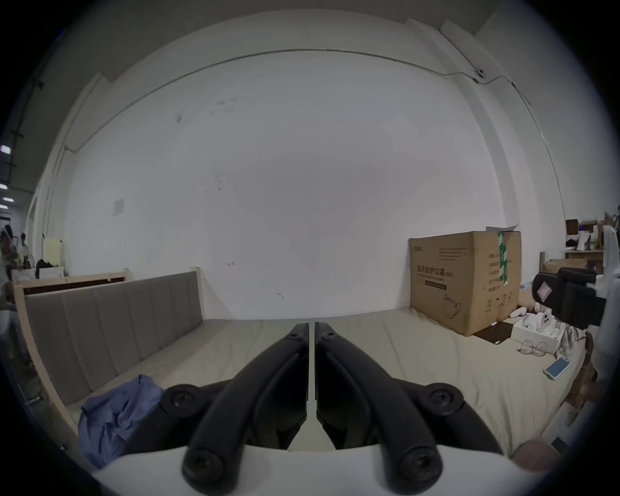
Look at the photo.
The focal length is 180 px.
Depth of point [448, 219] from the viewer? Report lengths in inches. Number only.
48.1
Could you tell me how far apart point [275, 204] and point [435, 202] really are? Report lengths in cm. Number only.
123.7
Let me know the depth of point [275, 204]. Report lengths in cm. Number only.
118.2
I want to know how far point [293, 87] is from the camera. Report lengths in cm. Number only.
120.8
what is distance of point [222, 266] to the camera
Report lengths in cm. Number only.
116.3
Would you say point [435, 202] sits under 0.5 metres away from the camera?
nope
